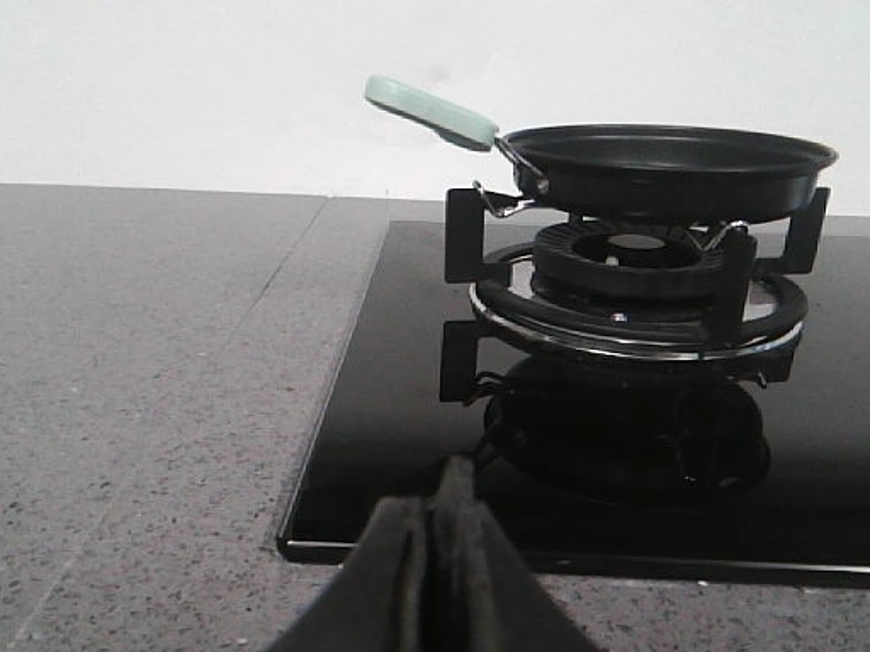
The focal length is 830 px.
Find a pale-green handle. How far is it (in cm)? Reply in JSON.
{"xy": [461, 126], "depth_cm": 37.5}
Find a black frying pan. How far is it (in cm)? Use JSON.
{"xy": [661, 174], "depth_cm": 35.6}
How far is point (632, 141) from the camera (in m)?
0.503
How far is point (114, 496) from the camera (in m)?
0.279
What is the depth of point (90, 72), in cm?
68.1
